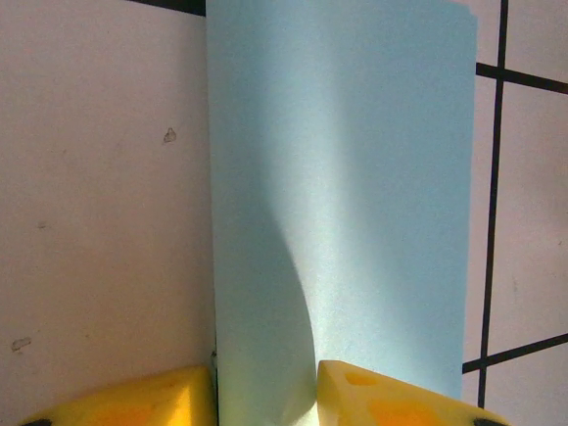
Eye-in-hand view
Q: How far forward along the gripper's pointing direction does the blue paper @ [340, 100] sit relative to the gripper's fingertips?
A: 0.034 m
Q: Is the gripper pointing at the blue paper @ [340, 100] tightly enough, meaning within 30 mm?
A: No
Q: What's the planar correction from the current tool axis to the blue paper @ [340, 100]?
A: 0.020 m right and 0.060 m up
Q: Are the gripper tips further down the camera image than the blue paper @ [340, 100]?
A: Yes
